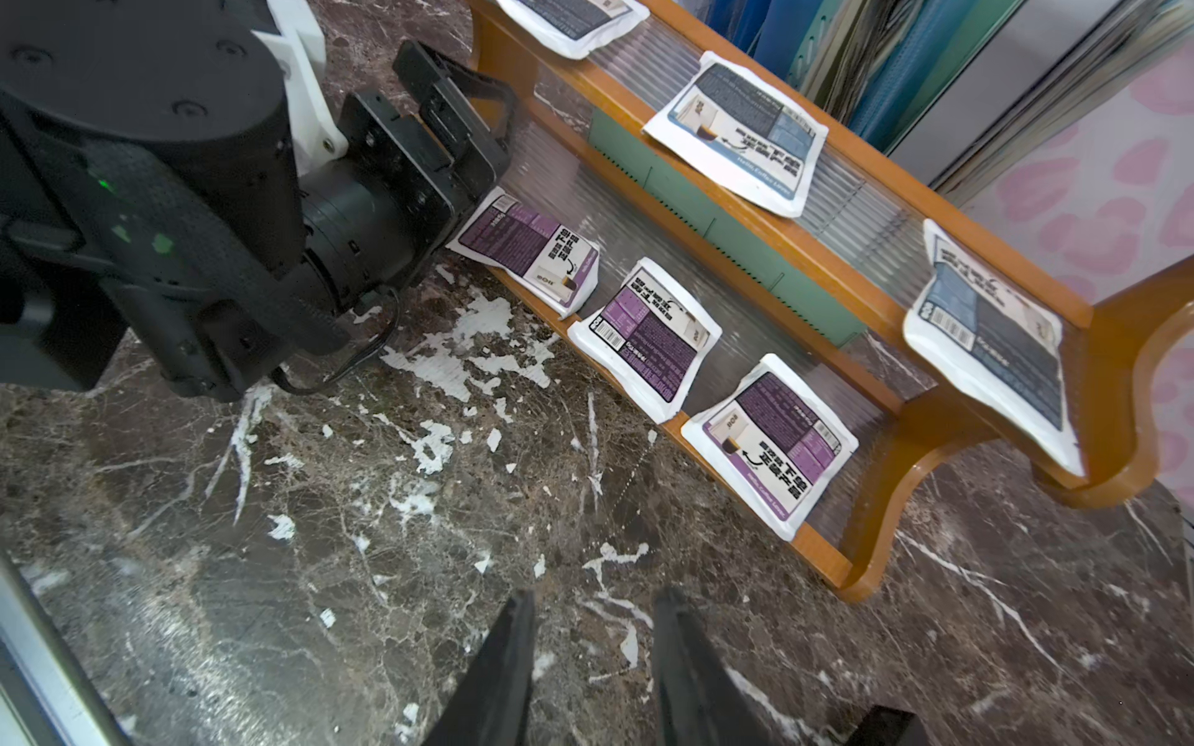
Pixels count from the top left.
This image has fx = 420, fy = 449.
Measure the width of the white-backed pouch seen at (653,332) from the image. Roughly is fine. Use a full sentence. The estimated width of the white-backed pouch seen at (653,332) is 0.08 meters.
